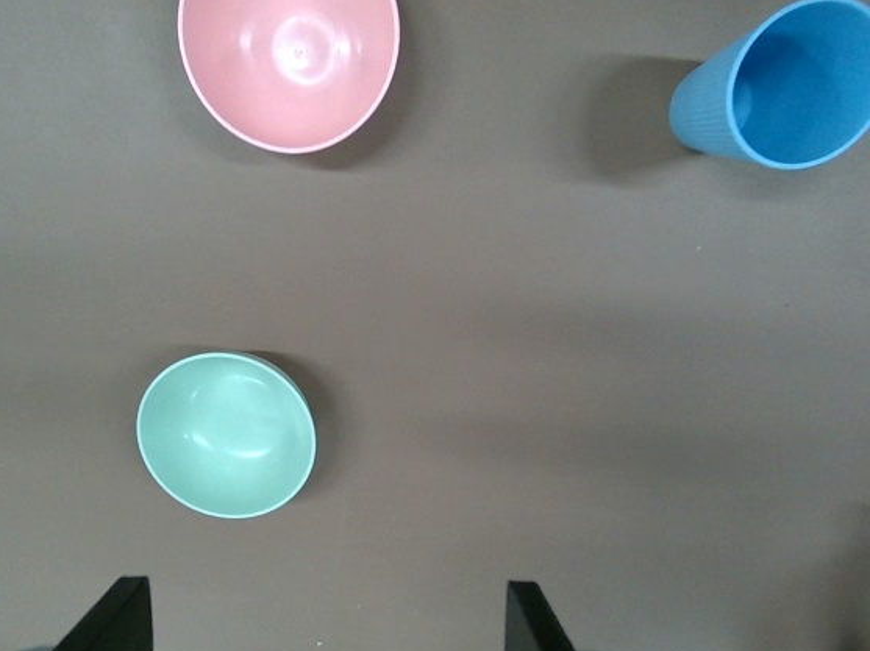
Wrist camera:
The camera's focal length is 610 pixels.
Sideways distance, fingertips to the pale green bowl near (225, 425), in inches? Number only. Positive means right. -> -4.2
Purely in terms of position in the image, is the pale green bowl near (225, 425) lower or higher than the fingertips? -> Higher.
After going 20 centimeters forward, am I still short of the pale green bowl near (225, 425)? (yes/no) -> Yes.
